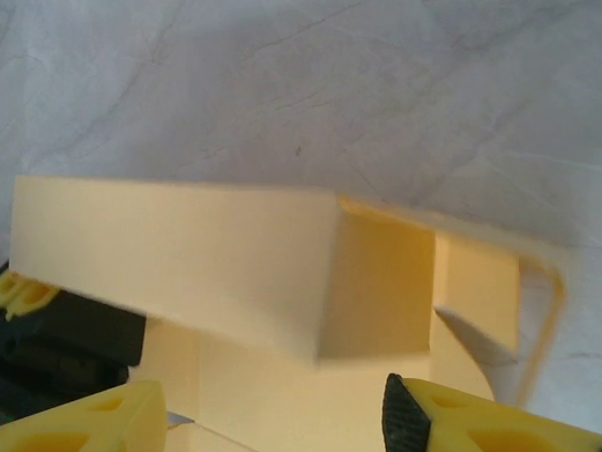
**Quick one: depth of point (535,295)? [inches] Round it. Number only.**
7

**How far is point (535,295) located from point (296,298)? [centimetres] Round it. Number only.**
12

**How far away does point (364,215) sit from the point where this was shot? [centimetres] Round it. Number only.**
11

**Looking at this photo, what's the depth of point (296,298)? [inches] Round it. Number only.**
4

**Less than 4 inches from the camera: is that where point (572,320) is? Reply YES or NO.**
NO

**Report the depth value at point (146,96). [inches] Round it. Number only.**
11

